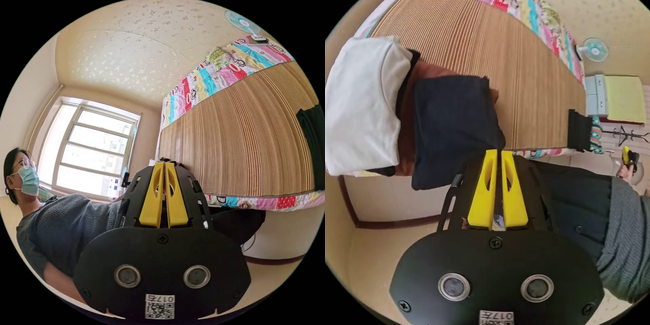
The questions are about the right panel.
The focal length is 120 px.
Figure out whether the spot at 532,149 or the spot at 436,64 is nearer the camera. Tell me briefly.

the spot at 436,64

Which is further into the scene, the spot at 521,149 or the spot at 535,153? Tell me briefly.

The spot at 535,153, by depth.

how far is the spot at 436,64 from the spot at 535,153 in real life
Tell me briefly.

That's roughly 72.2 cm.

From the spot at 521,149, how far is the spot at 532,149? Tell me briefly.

It comes to 12.2 cm.

